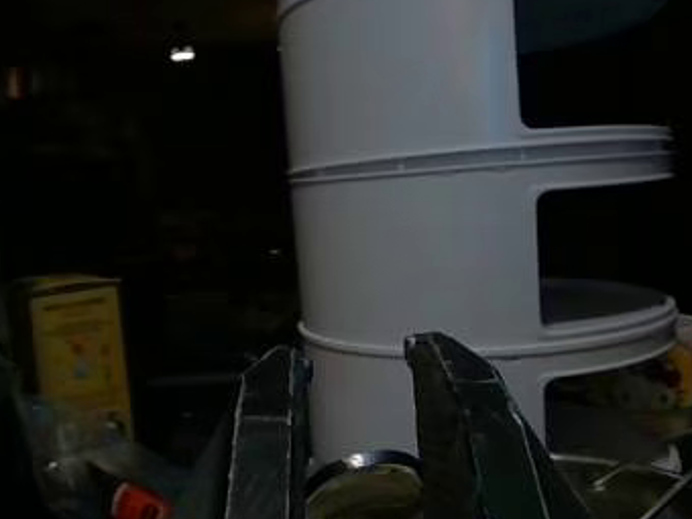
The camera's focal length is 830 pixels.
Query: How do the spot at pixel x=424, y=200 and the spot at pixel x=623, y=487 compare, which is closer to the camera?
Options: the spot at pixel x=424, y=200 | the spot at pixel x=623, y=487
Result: the spot at pixel x=623, y=487
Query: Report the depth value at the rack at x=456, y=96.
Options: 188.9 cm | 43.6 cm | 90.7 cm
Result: 43.6 cm
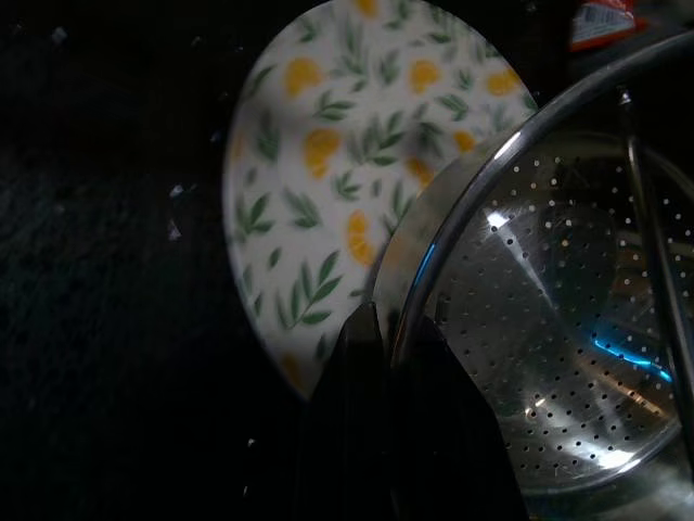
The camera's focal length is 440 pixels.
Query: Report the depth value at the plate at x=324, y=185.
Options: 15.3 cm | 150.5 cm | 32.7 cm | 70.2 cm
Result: 15.3 cm
